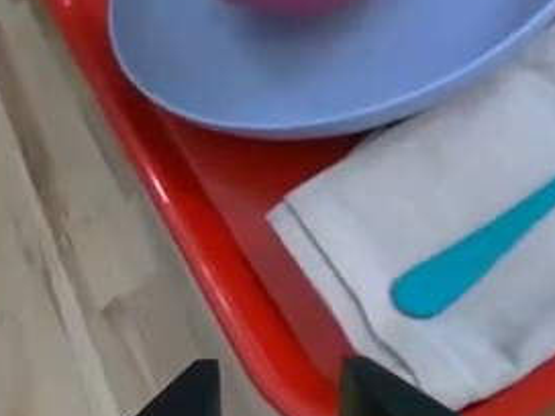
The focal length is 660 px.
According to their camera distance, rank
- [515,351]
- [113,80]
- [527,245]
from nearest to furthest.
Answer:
[515,351]
[527,245]
[113,80]

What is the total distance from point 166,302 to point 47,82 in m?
0.195

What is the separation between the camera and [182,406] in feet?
0.267

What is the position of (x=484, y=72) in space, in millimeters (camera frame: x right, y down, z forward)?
(79, -52, 272)

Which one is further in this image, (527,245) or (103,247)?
(103,247)

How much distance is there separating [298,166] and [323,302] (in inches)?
3.09

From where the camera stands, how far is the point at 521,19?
0.304m

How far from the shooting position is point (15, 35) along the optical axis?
0.462m

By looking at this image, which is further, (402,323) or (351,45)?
(351,45)

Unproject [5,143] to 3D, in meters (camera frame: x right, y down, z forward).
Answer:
(-0.170, -0.040, 0.402)

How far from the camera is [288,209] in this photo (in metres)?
0.284

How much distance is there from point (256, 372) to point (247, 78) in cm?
16.1

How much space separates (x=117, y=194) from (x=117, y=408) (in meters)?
0.118

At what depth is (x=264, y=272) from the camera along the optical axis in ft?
0.945

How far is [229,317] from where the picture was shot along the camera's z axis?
0.857ft

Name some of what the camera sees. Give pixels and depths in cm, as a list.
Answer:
- fork (529, 219): 25.7 cm

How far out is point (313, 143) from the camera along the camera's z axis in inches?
12.54

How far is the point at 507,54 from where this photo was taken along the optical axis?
0.270 m
